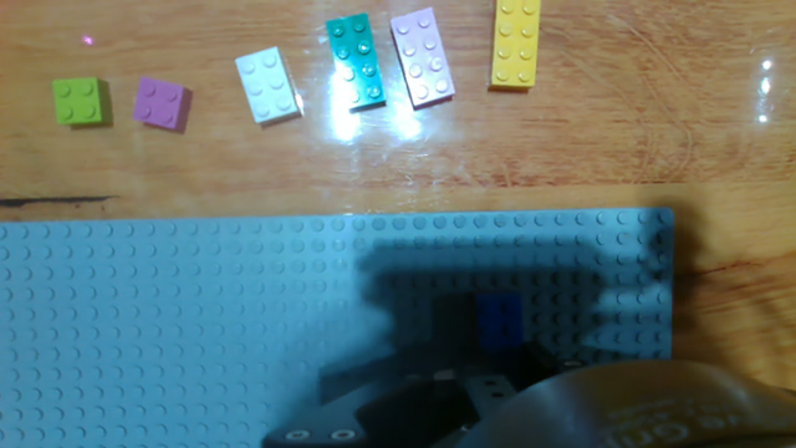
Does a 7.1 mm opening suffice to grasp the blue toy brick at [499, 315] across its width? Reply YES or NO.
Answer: NO
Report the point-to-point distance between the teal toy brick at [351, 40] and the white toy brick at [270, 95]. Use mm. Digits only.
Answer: 36
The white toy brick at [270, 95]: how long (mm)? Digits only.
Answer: 25
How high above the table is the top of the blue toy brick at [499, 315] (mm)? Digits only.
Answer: 18
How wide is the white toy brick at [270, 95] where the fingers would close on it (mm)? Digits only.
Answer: 17
